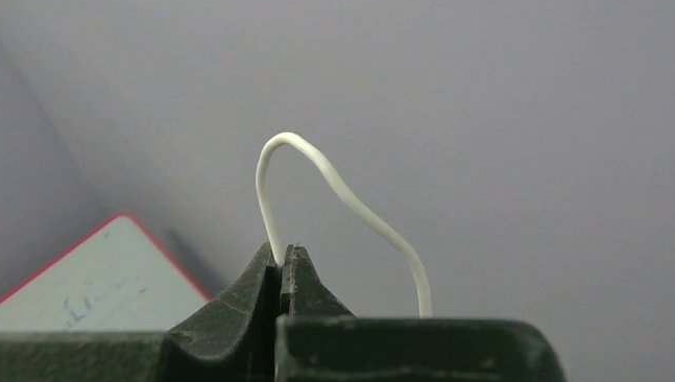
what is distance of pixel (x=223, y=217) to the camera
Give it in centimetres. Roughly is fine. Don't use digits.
Seventy-four centimetres
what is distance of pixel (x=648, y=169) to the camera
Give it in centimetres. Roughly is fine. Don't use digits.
Forty-five centimetres
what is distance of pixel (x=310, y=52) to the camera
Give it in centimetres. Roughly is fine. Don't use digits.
Fifty-one centimetres
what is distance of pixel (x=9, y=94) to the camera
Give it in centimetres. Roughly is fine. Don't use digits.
Seventy-two centimetres
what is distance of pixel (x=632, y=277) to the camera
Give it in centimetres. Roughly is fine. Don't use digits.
Fifty-two centimetres
